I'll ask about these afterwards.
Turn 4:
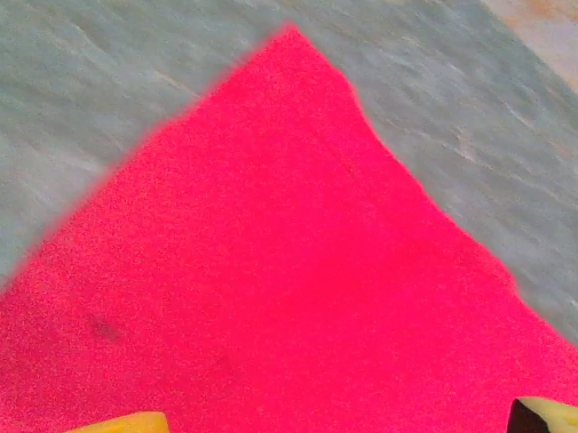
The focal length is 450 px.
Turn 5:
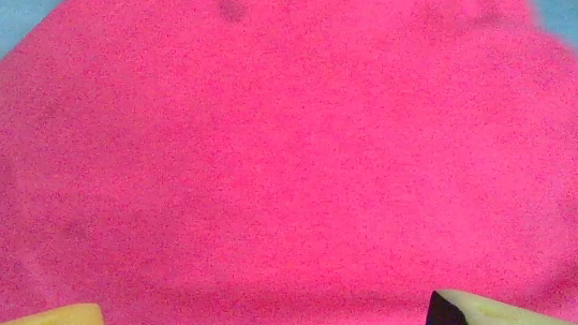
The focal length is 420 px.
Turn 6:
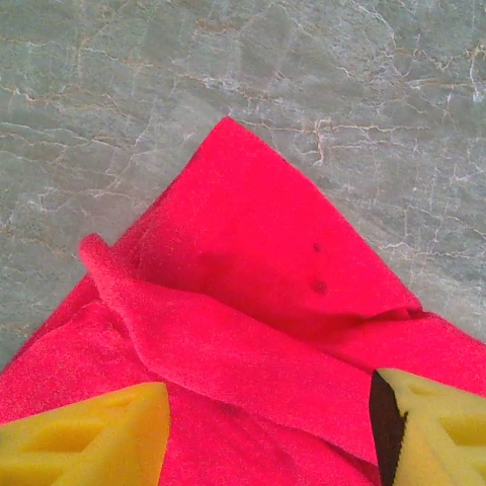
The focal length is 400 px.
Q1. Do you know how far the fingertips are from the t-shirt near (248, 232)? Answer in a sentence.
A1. Right now, the t-shirt near (248, 232) is 95 mm from the gripper tips.

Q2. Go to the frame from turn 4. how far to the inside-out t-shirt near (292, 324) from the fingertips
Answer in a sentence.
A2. The inside-out t-shirt near (292, 324) sits 149 mm from the gripper's fingertips.

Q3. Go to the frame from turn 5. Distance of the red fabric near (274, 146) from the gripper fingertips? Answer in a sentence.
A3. Measured from the fingertips, the red fabric near (274, 146) is 111 mm away.

